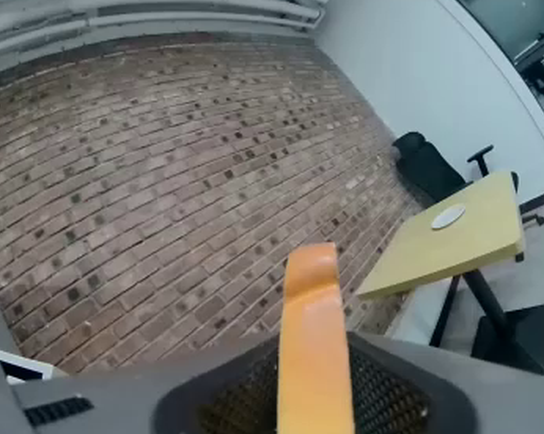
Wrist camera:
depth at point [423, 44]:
4.7 feet
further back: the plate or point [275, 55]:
point [275, 55]
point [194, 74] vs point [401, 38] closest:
point [194, 74]
